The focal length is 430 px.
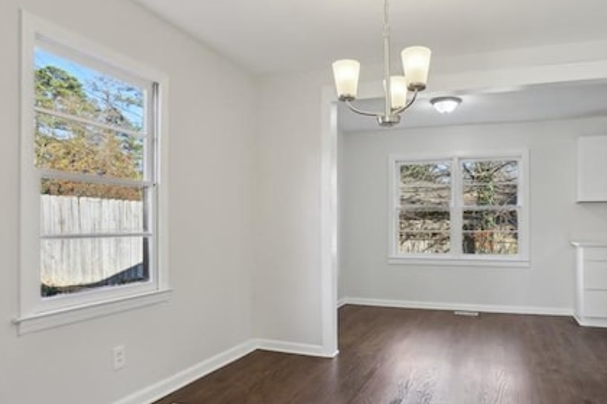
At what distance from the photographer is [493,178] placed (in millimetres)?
5692

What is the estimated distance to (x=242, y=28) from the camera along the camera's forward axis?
3.26m

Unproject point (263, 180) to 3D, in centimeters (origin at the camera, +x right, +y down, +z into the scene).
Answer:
(-35, -20, 420)

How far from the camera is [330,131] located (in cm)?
392

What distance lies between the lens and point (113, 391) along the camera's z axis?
8.98 ft

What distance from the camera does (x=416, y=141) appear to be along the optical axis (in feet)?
19.9

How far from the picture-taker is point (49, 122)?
2.55 meters

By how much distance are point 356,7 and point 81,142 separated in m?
1.86

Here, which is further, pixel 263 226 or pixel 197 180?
pixel 263 226

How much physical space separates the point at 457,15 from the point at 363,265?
415cm

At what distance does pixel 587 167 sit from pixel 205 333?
4.75 meters

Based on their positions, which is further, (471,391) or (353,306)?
(353,306)

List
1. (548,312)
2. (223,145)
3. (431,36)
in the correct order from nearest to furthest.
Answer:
1. (431,36)
2. (223,145)
3. (548,312)

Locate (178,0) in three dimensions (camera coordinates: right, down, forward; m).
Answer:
(-0.76, -1.26, 2.92)

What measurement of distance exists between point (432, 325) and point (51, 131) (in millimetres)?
4135

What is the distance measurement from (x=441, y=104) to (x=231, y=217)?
2.41 meters

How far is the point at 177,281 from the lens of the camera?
3.28 metres

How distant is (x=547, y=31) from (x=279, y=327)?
3.31 meters

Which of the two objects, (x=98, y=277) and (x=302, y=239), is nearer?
(x=98, y=277)

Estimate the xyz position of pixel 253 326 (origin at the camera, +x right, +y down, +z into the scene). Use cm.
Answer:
(-45, 119, 416)

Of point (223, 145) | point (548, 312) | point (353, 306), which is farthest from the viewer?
point (353, 306)

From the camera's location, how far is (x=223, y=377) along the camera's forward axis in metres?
3.42

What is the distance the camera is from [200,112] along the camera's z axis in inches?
140
